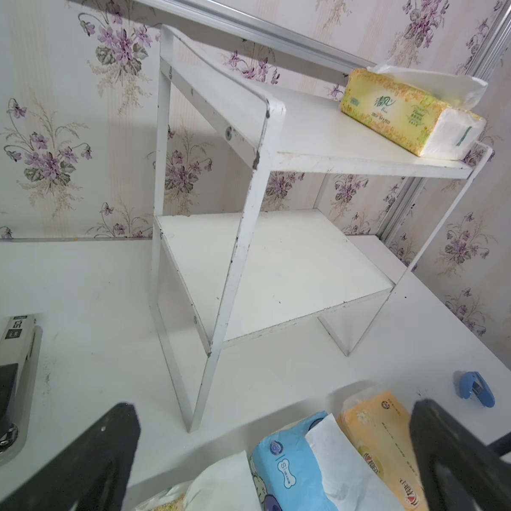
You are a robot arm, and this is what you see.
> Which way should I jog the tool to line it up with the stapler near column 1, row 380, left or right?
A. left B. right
A
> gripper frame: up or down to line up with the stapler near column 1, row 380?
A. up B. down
B
